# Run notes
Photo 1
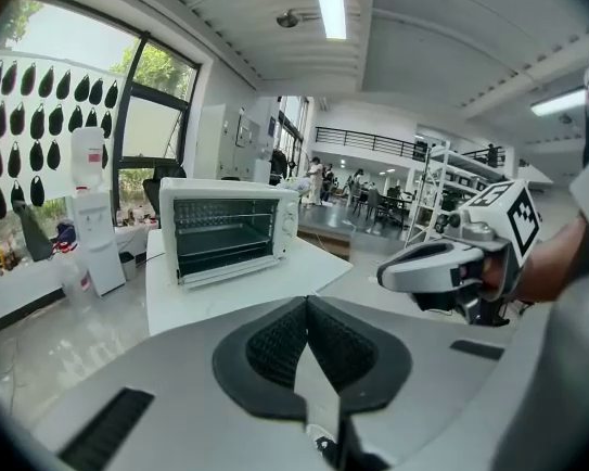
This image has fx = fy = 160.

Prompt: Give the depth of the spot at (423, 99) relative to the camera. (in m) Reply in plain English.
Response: The scene depth at the spot at (423, 99) is 1.62 m.

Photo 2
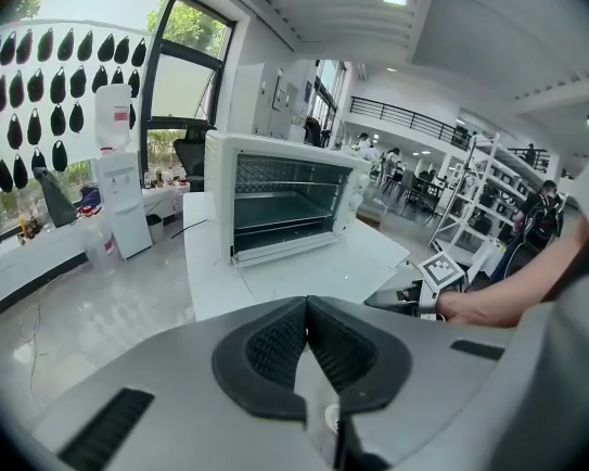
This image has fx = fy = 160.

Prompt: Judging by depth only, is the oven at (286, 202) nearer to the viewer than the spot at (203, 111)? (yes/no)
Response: Yes

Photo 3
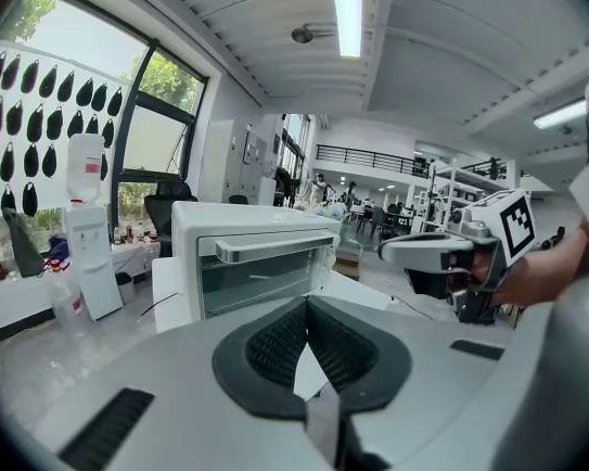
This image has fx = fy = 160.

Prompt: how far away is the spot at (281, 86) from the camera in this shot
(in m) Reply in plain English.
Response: The depth of the spot at (281, 86) is 2.12 m.

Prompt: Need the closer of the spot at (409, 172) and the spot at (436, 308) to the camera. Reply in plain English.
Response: Between the spot at (409, 172) and the spot at (436, 308), the lens is nearest to the spot at (436, 308).

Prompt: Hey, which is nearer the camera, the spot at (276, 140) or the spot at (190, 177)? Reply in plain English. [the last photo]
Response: Weighing the spot at (276, 140) against the spot at (190, 177) for camera distance, the nearer is the spot at (190, 177).

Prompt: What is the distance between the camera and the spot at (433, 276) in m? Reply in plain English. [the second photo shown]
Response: Seen from the camera, the spot at (433, 276) lies at a depth of 0.23 m.

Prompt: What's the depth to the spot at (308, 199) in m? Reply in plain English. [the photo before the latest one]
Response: The camera sees the spot at (308, 199) at a depth of 0.59 m.

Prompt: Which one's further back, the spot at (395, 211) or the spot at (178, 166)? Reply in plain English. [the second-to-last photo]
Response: Comparing the spot at (178, 166) and the spot at (395, 211), the more distant object is the spot at (395, 211).

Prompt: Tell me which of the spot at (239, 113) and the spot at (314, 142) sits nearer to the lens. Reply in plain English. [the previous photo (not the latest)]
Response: Depth-wise, of the spot at (239, 113) and the spot at (314, 142), the nearer is the spot at (239, 113).

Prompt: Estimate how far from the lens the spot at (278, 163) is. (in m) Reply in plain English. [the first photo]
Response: Looking through the camera, the spot at (278, 163) is about 3.87 m away.

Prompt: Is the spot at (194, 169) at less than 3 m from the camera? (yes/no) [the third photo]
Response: Yes

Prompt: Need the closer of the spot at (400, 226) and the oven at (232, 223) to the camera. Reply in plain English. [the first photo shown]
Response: Comparing how far the spot at (400, 226) and the oven at (232, 223) are from the camera, the nearer is the oven at (232, 223).

